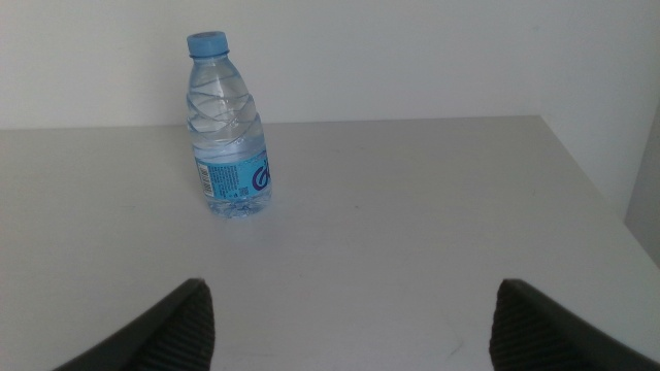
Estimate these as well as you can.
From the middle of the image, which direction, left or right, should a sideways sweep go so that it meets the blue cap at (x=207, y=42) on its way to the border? left
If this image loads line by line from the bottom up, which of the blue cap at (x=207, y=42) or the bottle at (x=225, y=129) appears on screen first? the bottle
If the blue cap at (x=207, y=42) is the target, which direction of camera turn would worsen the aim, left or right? right
